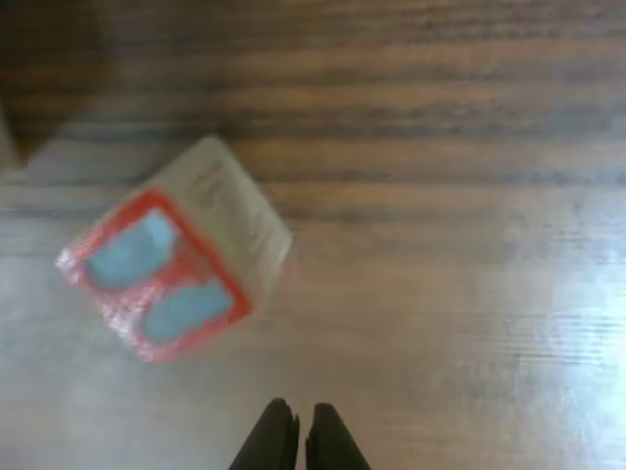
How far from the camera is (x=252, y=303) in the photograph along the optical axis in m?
0.09

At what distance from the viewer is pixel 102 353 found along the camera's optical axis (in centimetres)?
14.6

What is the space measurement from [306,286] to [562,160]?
0.06 metres

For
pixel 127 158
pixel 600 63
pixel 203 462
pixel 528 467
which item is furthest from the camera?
pixel 203 462

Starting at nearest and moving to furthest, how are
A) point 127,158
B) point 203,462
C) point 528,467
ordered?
point 127,158, point 528,467, point 203,462

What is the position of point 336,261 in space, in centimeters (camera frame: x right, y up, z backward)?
(0.5, -0.6, -11.9)

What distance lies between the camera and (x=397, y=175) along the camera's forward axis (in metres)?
0.11

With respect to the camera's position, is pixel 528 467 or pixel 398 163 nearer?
pixel 398 163

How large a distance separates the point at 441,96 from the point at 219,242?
2.00 inches

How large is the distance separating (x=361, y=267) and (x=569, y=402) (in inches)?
2.48

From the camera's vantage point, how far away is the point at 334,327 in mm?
128

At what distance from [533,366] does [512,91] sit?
0.219ft

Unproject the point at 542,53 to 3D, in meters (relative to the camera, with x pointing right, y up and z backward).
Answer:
(0.041, 0.033, -0.093)

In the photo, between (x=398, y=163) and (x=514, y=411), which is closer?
(x=398, y=163)

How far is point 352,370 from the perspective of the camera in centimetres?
13.3

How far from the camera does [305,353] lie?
13.3 cm

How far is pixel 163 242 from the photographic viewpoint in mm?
86

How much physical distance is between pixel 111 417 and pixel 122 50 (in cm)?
11.4

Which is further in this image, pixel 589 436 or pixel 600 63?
pixel 589 436

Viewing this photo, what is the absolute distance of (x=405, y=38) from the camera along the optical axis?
0.312ft

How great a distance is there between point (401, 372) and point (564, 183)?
0.06 meters

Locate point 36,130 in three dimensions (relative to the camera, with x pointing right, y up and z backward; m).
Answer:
(-0.065, 0.024, -0.116)

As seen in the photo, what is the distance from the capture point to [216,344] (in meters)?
0.14
